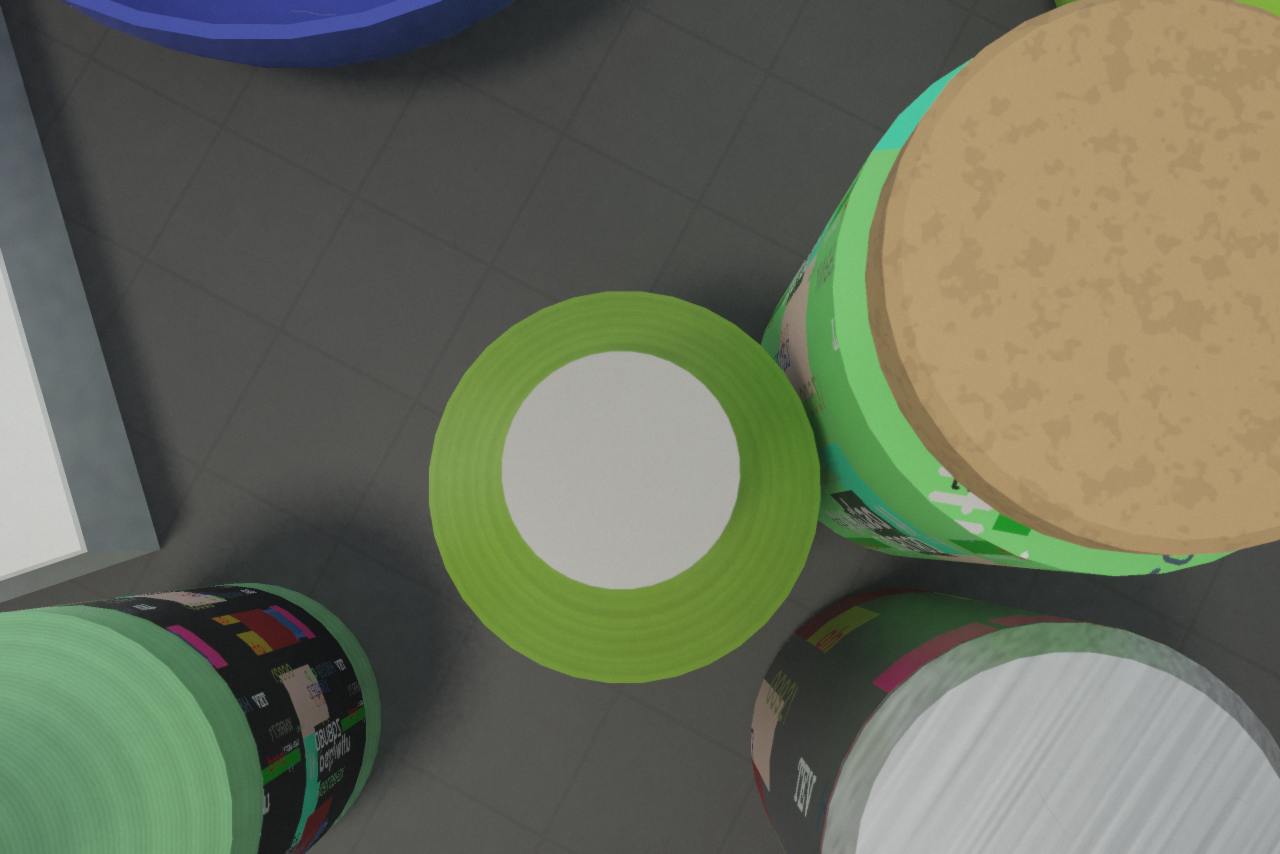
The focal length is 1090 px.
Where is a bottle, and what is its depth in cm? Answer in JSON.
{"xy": [624, 487], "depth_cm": 13.7}
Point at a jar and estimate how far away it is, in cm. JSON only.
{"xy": [1058, 302], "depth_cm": 14.1}
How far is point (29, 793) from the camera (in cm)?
14.8
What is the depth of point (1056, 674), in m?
0.161
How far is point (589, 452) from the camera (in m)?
0.137
